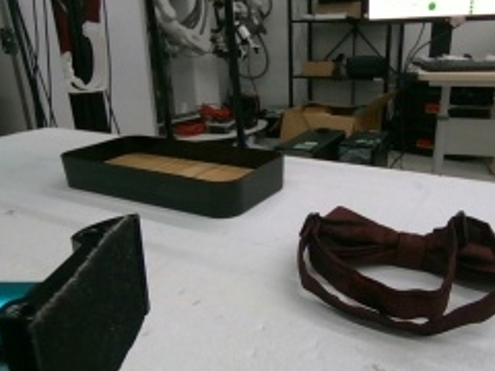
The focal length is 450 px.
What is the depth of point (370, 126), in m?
2.767
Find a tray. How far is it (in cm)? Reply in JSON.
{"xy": [199, 186], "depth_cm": 34.2}
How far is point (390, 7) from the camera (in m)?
1.611
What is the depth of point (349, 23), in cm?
301.5
